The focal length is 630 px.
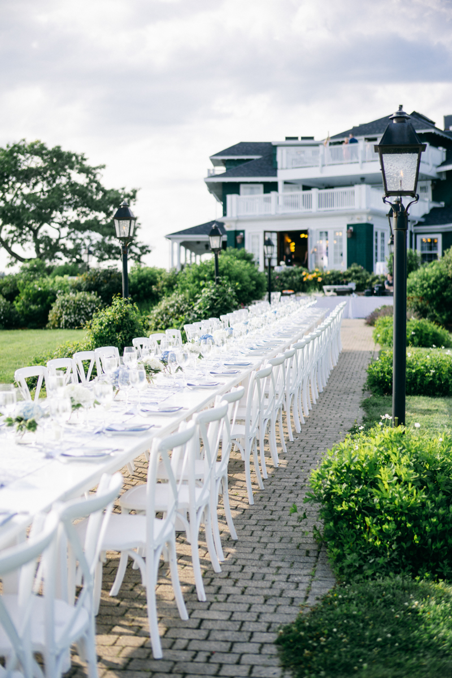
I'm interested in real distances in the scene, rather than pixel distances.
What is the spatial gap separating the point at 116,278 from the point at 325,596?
21.2 m

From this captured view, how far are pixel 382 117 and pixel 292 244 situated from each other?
8.68 m

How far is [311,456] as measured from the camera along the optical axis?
6.89 m

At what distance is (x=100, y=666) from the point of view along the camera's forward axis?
3.10 metres

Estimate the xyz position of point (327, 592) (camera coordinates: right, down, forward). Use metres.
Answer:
(0.61, 1.51, 3.78)

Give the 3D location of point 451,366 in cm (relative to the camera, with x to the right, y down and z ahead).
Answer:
(371, 45, 1046)

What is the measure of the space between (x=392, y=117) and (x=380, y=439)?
2.77 meters

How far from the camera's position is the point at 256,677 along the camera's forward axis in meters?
2.98

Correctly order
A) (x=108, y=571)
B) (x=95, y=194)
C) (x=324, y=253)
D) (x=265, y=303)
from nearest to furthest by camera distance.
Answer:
(x=108, y=571), (x=265, y=303), (x=324, y=253), (x=95, y=194)

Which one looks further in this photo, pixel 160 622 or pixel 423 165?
pixel 423 165

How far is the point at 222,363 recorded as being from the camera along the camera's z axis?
698 centimetres

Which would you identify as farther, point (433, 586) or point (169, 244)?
point (169, 244)

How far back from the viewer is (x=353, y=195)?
27188mm

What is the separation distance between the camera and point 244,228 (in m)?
29.5

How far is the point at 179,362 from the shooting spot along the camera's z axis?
577cm

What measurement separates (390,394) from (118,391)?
253 inches

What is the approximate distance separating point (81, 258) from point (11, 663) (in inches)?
1440

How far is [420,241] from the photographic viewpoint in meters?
31.0

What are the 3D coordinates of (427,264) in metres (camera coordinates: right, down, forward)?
(6.73, -2.50, 21.14)

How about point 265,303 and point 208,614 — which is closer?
point 208,614

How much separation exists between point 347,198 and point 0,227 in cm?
2052

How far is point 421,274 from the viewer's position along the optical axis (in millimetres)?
18766

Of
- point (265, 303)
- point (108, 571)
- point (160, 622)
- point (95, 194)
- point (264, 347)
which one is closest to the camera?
point (160, 622)
